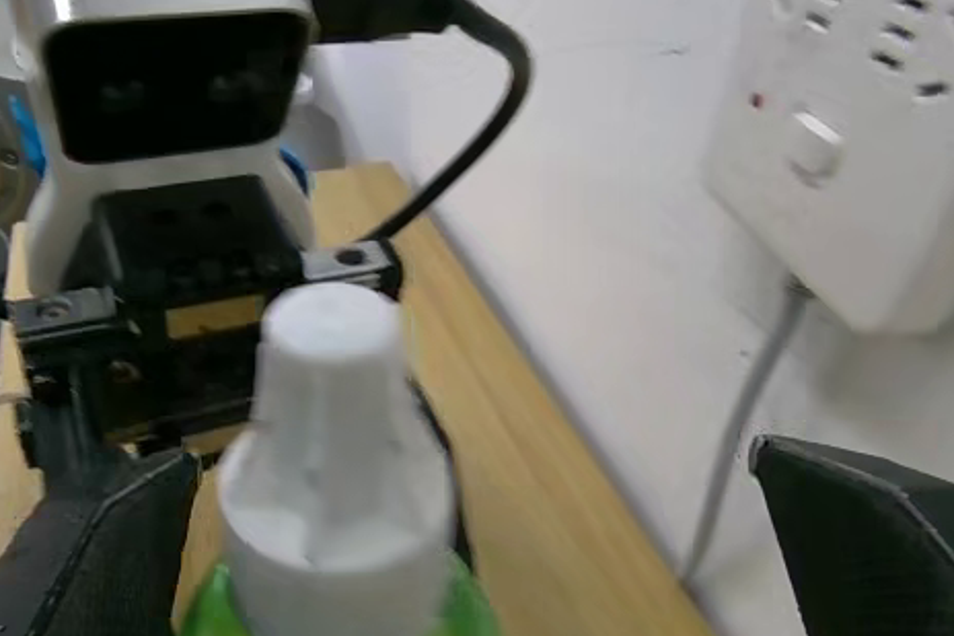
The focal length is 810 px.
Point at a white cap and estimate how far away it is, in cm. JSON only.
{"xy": [336, 484], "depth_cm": 9.2}
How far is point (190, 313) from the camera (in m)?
0.153
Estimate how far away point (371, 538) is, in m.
0.094
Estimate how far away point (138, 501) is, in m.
0.081
